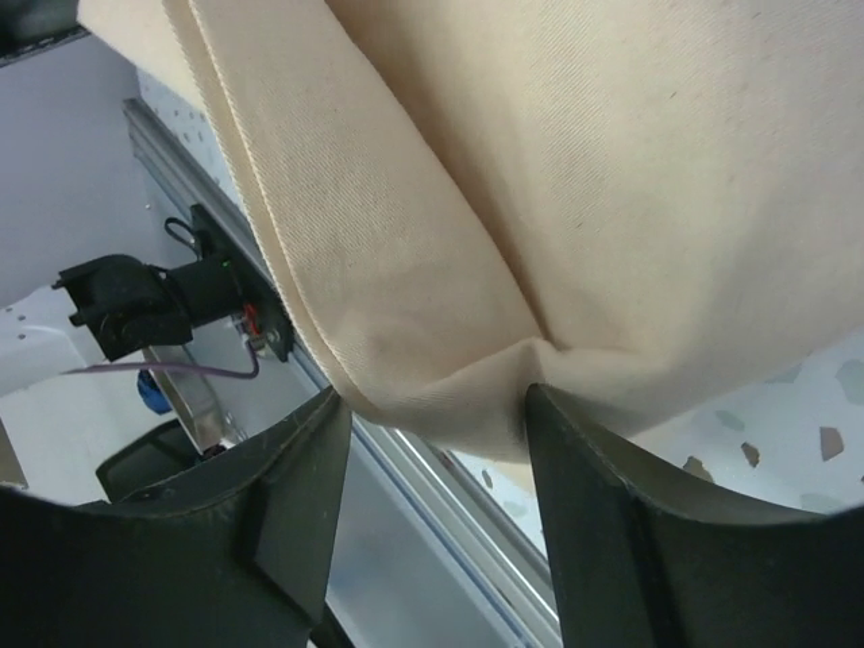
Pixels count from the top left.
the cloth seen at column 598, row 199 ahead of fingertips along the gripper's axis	3 centimeters
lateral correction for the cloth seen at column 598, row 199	right by 4 centimeters
